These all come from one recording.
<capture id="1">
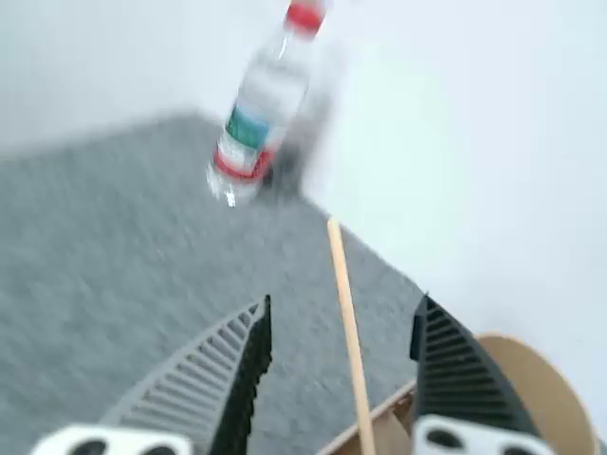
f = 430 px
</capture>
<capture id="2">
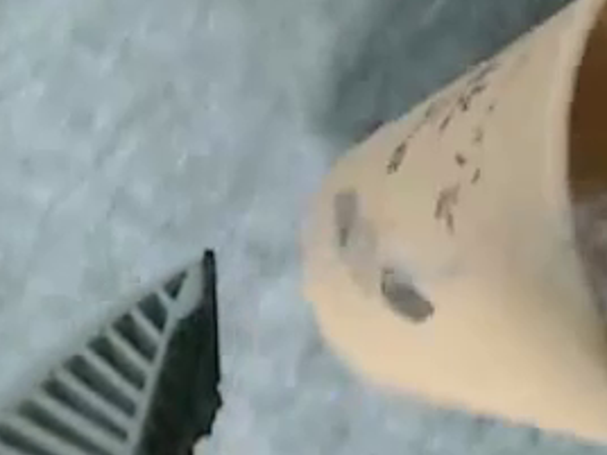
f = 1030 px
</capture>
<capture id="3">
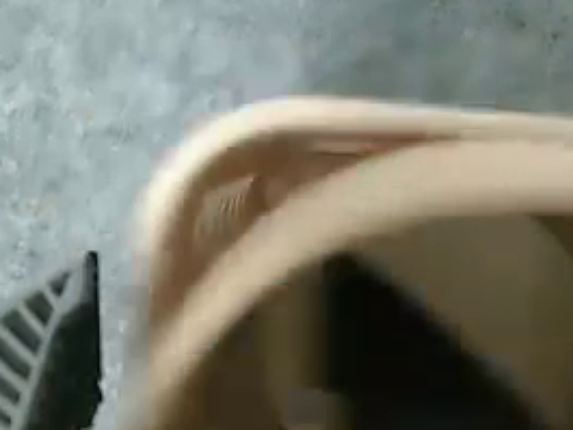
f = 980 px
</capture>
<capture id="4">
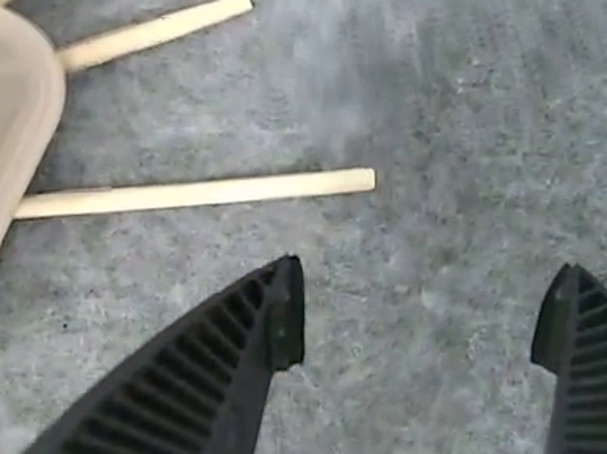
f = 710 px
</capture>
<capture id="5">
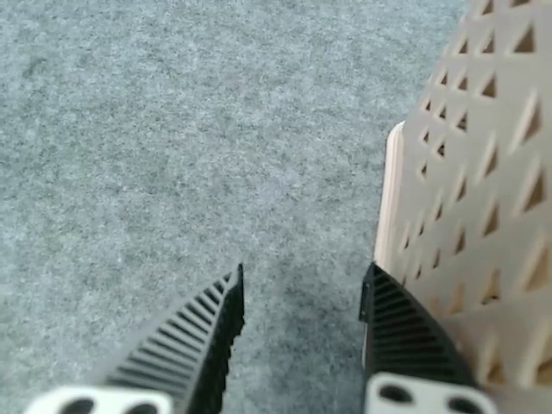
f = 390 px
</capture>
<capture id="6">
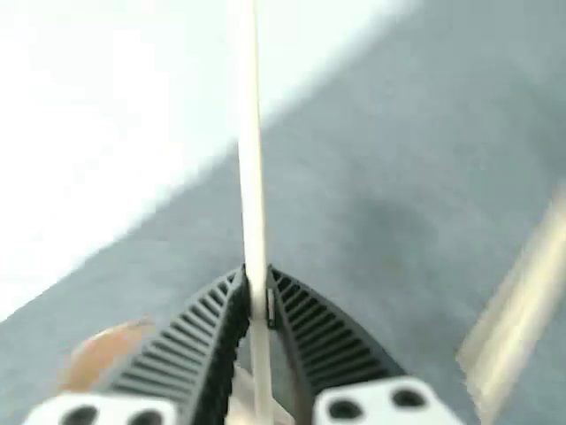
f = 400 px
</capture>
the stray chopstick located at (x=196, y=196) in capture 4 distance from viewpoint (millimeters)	174
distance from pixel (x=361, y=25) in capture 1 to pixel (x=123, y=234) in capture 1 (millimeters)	296
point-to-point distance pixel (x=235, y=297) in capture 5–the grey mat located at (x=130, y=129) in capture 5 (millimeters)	107
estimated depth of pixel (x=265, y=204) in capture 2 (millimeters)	227
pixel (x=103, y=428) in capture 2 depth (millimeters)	100
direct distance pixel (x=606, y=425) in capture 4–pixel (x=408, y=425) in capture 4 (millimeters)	87
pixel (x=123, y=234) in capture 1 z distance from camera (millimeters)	378
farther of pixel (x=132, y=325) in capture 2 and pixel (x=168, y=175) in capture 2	pixel (x=168, y=175) in capture 2
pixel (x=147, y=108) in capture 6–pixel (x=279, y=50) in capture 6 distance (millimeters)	156
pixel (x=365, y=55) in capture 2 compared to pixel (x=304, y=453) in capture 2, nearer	pixel (x=365, y=55) in capture 2
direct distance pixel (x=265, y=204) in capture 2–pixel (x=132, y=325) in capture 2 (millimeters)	111
